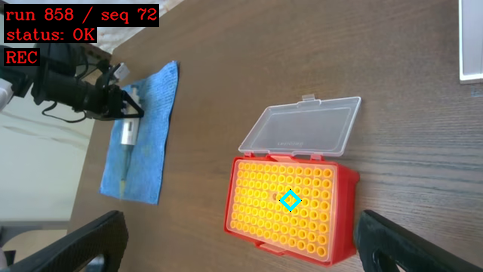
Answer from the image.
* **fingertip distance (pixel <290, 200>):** 14.1 cm
